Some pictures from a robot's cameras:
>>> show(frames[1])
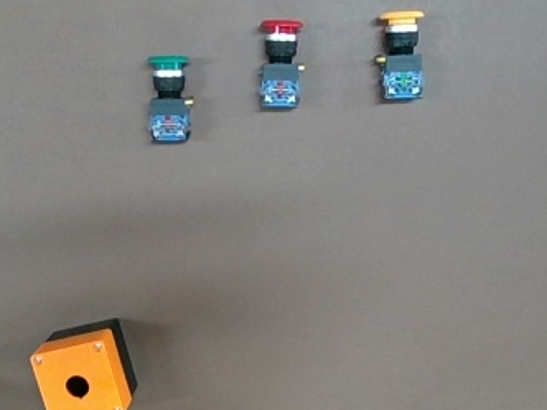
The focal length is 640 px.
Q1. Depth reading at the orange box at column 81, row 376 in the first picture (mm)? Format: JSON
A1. {"value_mm": 579}

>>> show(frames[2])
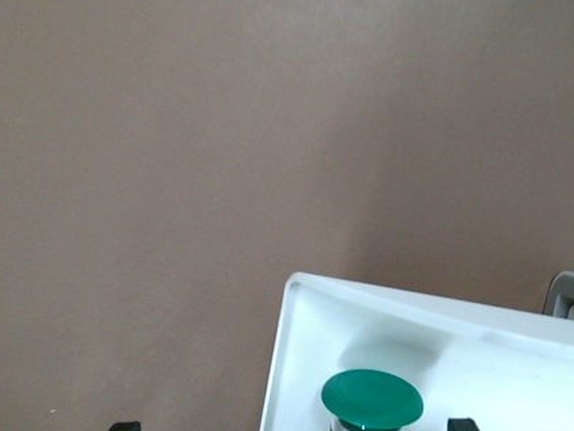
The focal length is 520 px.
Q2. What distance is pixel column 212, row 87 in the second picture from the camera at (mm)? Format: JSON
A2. {"value_mm": 284}

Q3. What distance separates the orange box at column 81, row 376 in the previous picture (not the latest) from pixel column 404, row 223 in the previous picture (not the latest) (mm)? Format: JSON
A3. {"value_mm": 336}

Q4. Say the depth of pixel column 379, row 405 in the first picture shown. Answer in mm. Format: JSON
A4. {"value_mm": 652}

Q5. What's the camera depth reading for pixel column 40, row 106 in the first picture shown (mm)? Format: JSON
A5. {"value_mm": 600}

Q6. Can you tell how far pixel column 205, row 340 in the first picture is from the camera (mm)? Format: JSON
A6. {"value_mm": 640}

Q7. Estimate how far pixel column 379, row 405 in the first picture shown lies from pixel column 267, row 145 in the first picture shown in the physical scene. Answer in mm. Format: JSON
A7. {"value_mm": 288}

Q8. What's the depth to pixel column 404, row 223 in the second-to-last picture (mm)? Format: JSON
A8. {"value_mm": 620}

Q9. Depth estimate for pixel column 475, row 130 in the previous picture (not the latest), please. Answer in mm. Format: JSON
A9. {"value_mm": 605}

